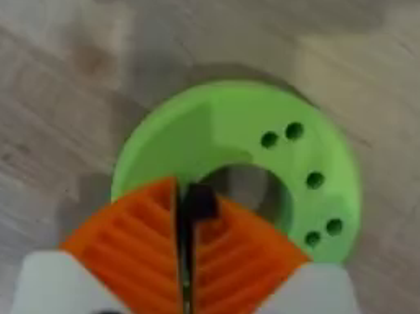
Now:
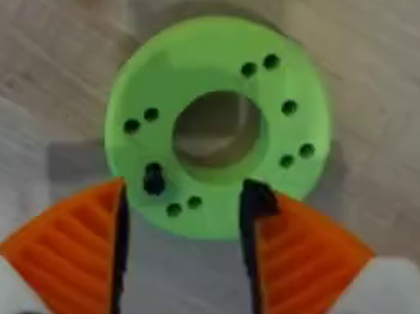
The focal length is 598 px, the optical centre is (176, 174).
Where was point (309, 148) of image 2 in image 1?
[337, 223]
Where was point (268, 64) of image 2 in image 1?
[291, 133]
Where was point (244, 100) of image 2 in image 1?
[264, 174]
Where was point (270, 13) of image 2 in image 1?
[291, 77]
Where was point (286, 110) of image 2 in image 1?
[312, 182]
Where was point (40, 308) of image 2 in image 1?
moved
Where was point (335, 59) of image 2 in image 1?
[363, 124]
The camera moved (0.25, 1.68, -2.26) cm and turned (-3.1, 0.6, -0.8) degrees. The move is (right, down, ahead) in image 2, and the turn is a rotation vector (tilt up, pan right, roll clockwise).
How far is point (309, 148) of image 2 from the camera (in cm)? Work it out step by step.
Same point in image 1: (337, 223)
Lens distortion: small
With the camera's turn undone = (337, 223) rotated by (3.1, -0.6, 0.8) degrees = (329, 193)
Parallax in y = 193 − 148 = 45 px
Pixels from centre = 193 − 174 = 19 px
Depth = (focal length × move down − pixels from centre × move ahead) ÷ parallax = (598 × 1.68 − 19 × (-2.26)) ÷ 45 = (1004.64 − (-42.94)) ÷ 45 = 1047.58 ÷ 45 = 23.3 cm
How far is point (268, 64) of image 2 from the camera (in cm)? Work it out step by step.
Same point in image 1: (291, 133)
Lens distortion: small
With the camera's turn undone = (291, 133) rotated by (3.1, -0.6, 0.8) degrees = (286, 102)
Parallax in y = 102 − 64 = 38 px
Pixels from centre = 102 − 174 = -72 px
Depth = (focal length × move down − pixels from centre × move ahead) ÷ parallax = (598 × 1.68 − (-72) × (-2.26)) ÷ 38 = (1004.64 − 162.72) ÷ 38 = 841.92 ÷ 38 = 22.2 cm
